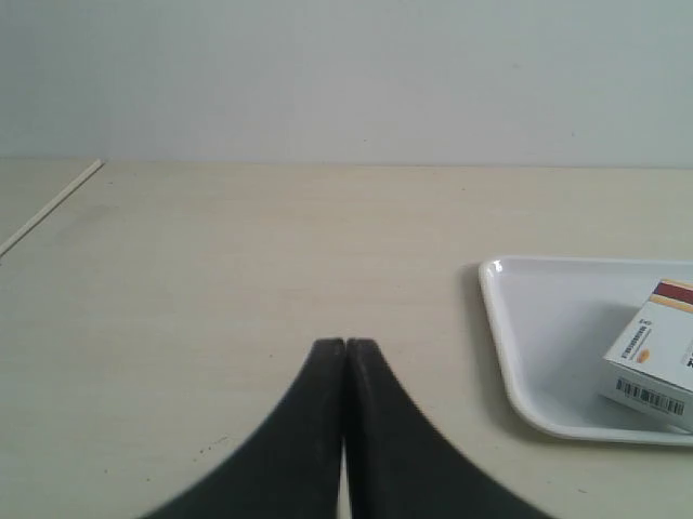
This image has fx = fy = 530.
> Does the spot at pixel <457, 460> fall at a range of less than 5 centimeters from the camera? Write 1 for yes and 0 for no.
0
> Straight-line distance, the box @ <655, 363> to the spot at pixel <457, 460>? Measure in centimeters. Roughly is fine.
That's roughly 32 centimeters.
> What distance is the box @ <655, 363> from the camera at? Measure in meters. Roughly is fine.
Roughly 0.34 meters from the viewpoint.
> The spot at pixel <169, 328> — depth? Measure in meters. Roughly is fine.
Close to 0.43 meters.
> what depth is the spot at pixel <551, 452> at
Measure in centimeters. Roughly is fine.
32 centimeters or so.
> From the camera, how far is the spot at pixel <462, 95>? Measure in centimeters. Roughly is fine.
It's roughly 64 centimeters from the lens.
